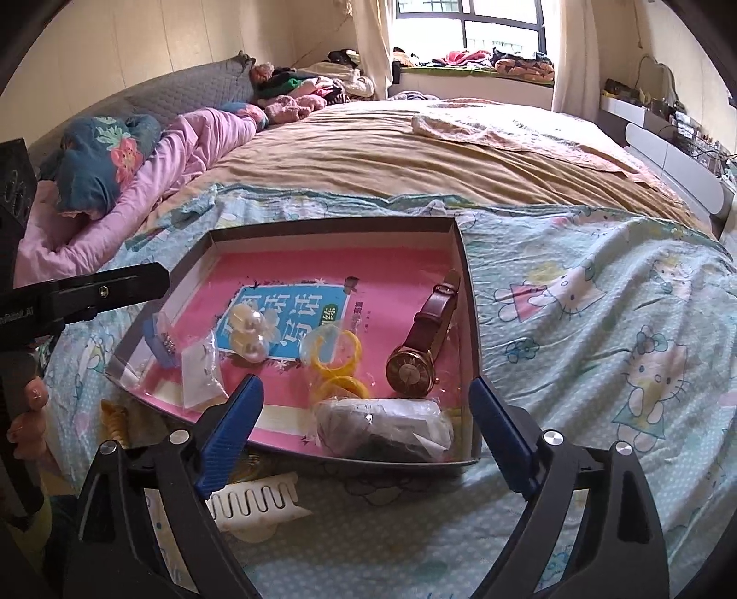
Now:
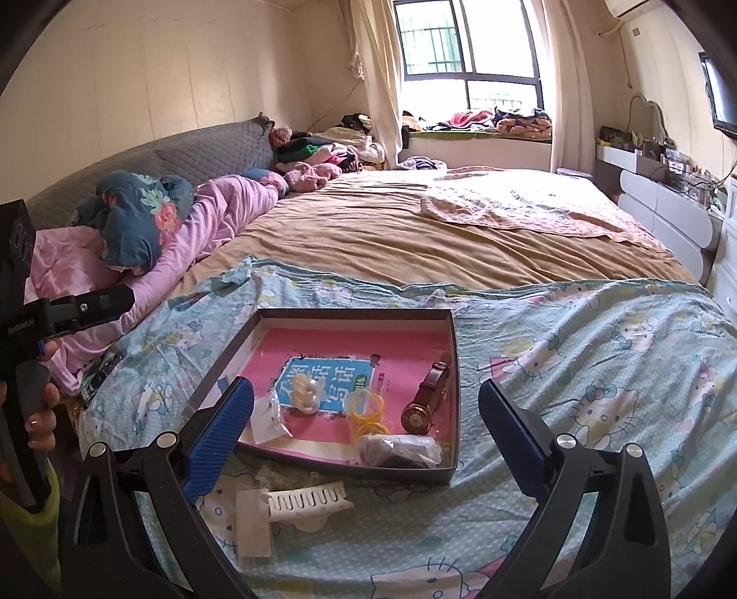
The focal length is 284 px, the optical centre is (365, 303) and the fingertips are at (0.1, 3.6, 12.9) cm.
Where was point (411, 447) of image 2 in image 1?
[401, 423]
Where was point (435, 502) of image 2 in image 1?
[439, 507]
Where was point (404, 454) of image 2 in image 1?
[391, 434]
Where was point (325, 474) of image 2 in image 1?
[270, 459]
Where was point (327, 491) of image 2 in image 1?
[269, 491]
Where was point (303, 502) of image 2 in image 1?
[232, 508]
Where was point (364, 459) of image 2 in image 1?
[324, 441]
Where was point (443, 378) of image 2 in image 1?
[450, 309]
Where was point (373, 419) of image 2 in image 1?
[344, 371]
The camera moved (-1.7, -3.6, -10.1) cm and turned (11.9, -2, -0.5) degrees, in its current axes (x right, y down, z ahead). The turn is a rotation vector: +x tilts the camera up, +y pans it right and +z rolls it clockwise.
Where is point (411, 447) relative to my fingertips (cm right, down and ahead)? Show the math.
Same point in image 1: (401, 423)
Lens distortion: too large to triangulate
Estimated depth ≈ 22.2 cm
Right of the camera ≈ 4.0 cm
Down from the camera ≈ 12.6 cm
From the fingertips = (right, down, depth) - fingertips = (4.0, 12.6, 22.2) - (0.1, 3.6, 12.9) = (3.9, 9.0, 9.3) cm
If I closed now, would that point be between the fingertips? no
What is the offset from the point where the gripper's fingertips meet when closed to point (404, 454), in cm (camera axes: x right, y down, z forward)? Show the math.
Same point in image 1: (391, 434)
Lens distortion: too large to triangulate
Estimated depth ≈ 21.8 cm
Right of the camera ≈ 3.4 cm
Down from the camera ≈ 13.0 cm
From the fingertips = (right, down, depth) - fingertips = (3.4, 13.0, 21.8) - (0.1, 3.6, 12.9) = (3.3, 9.4, 8.9) cm
If I closed now, would that point be between the fingertips? no
